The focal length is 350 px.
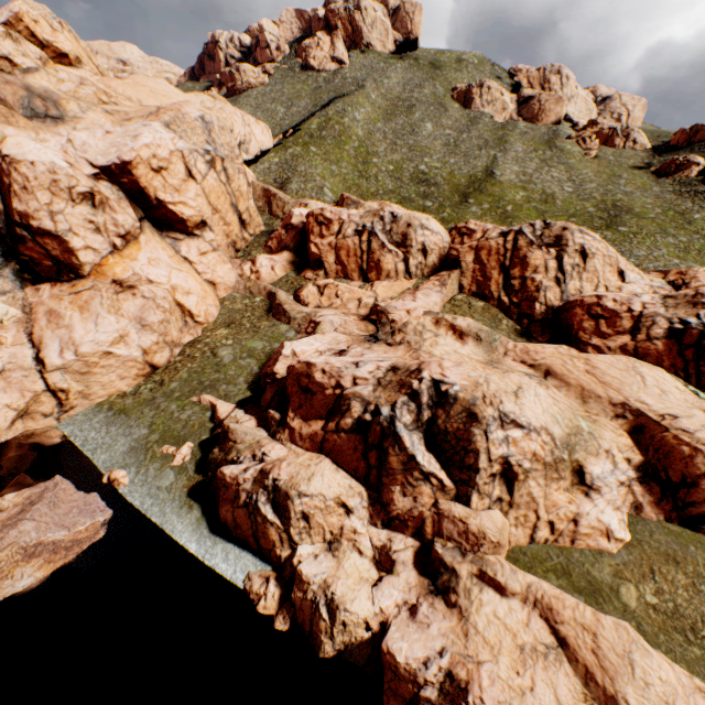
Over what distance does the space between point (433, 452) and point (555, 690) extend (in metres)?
10.0

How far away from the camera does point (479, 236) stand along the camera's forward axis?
4069 cm

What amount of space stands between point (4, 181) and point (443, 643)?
4455cm

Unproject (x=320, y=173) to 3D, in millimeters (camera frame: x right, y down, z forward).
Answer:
(-5456, -30056, 59188)

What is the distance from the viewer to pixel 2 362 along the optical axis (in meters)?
26.4

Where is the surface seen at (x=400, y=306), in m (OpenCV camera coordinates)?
(4.52, -4.32, 33.28)

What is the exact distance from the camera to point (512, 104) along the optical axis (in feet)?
260

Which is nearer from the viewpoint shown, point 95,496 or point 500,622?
point 500,622

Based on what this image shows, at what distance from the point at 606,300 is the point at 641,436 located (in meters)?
13.0

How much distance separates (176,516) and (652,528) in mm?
26915

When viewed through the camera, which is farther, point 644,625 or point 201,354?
point 201,354

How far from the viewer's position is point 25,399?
2631cm

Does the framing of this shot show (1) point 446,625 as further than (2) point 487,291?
No

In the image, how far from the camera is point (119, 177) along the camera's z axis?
3291cm

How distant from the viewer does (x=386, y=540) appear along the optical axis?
18.5m

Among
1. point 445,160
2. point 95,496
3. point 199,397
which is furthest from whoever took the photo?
point 445,160

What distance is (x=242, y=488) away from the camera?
19594 mm

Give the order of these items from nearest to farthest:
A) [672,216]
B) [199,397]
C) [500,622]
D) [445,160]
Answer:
[500,622]
[199,397]
[672,216]
[445,160]

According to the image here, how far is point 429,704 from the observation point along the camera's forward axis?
13273mm

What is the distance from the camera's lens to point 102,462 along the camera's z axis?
24.1 m

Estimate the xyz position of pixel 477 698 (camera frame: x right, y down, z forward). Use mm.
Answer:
(4536, 12569, 12789)

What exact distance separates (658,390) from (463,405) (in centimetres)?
1611

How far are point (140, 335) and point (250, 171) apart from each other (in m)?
38.8
